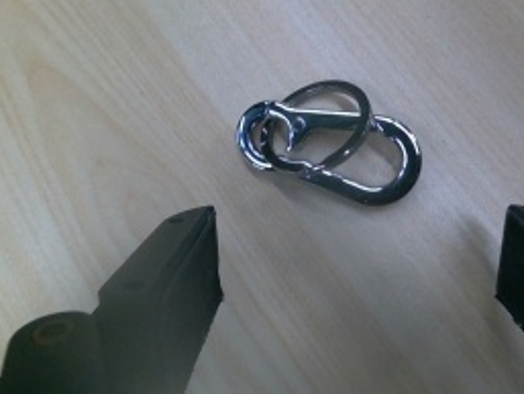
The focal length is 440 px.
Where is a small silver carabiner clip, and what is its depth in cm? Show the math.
Location: (270, 113)
Endpoints: (252, 108), (420, 164)
Size in pixels = √((420 − 252)² + (164 − 108)²) = 177 px
Physical size ≈ 4.7 cm
Distance from the camera = focal length × physical size / size in pixels = 440 × 4.7 / 177 = 11.7 cm
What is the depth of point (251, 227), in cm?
12.2
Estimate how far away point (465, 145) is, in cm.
12.0
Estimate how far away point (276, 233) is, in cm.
12.2
